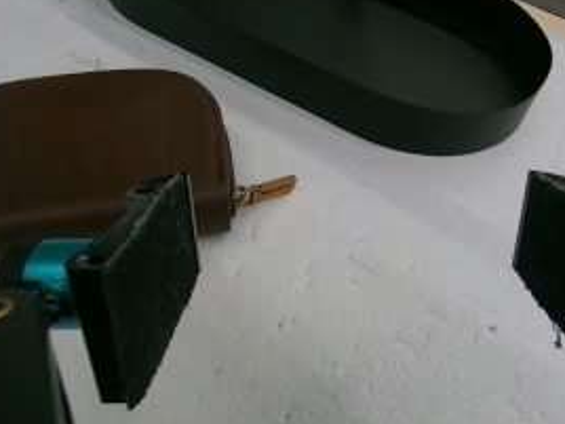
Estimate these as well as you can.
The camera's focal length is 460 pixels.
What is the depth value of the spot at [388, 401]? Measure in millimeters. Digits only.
158
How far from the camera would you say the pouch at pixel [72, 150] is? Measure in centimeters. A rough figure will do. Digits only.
18
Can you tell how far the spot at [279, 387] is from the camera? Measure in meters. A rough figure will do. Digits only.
0.16
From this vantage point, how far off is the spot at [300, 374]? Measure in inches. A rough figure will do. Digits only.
6
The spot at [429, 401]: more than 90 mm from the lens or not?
yes
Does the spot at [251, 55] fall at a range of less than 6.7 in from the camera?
no
